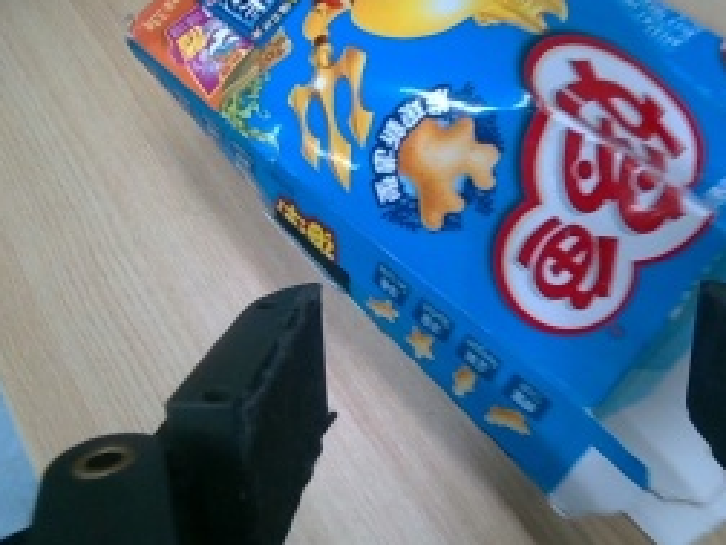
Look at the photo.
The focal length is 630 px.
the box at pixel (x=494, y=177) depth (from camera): 12.3 centimetres
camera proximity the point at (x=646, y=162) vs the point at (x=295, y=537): The point at (x=646, y=162)
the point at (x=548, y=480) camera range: 12.3 centimetres
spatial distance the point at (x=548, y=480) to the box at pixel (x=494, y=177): 6.3 centimetres
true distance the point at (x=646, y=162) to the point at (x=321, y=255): 7.5 centimetres
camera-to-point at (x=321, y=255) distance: 15.1 centimetres
